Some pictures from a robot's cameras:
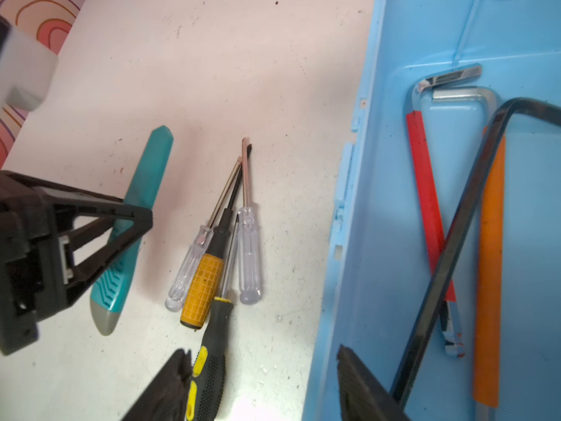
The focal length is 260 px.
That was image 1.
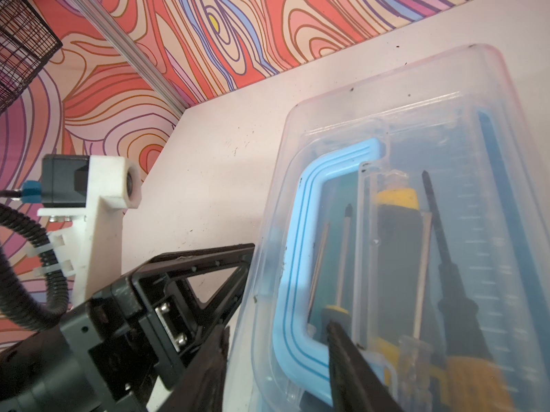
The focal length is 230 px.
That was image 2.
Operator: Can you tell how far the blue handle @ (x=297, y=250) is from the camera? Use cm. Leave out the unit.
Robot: 13.9
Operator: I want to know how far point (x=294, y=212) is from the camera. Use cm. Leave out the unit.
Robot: 15.0
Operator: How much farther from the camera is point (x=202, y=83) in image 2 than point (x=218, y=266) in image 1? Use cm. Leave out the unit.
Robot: 45.0
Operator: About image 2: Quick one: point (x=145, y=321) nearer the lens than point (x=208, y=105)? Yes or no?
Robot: Yes
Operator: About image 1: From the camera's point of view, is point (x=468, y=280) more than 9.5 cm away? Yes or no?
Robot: Yes
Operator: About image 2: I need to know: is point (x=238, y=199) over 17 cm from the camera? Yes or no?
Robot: Yes
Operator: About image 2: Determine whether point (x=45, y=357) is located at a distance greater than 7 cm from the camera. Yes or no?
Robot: Yes
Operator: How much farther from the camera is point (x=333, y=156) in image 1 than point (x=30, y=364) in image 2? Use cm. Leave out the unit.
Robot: 10.2
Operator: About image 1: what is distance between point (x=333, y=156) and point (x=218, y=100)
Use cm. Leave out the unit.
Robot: 15.1
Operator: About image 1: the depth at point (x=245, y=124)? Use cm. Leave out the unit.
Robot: 26.7
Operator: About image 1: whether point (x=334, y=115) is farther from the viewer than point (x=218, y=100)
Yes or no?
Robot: No
